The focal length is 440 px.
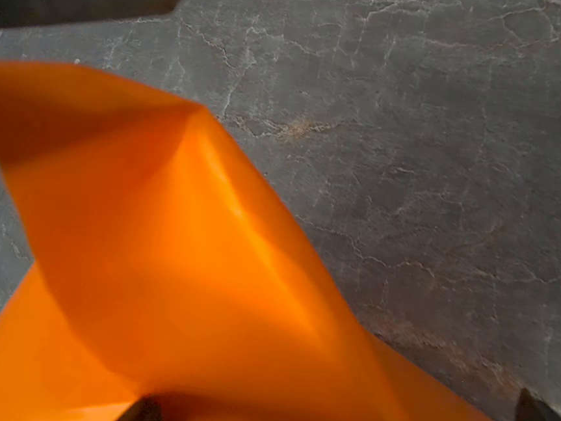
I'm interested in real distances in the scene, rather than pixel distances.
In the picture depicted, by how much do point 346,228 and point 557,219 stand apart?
0.326 feet

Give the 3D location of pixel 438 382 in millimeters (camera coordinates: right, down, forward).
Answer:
(69, 69, 187)

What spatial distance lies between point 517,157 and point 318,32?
14.1 cm

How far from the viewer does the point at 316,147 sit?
249mm

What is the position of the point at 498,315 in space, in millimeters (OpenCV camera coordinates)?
(94, 42, 181)

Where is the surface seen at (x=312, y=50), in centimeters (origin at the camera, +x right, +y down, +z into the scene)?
(2.1, -9.3, 26.4)

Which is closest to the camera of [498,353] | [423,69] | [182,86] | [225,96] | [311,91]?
[498,353]

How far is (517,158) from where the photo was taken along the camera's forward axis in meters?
0.186

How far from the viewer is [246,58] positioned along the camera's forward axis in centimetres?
29.4

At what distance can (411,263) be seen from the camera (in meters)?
0.206

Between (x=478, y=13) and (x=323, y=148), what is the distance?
0.105 m

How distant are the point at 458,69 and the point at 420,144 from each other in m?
0.041

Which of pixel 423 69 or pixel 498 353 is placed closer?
pixel 498 353

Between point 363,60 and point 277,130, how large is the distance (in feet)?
0.212

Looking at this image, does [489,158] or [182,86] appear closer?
[489,158]

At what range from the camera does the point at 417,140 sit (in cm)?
21.5

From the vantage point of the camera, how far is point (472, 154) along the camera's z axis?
198mm

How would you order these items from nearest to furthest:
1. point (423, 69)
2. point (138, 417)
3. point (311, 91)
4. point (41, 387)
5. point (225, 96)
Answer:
1. point (138, 417)
2. point (41, 387)
3. point (423, 69)
4. point (311, 91)
5. point (225, 96)

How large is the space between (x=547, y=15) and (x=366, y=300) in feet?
0.510

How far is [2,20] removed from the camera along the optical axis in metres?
0.090

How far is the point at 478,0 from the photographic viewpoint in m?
0.209

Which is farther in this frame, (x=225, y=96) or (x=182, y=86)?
(x=182, y=86)

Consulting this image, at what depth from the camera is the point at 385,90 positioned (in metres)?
0.230
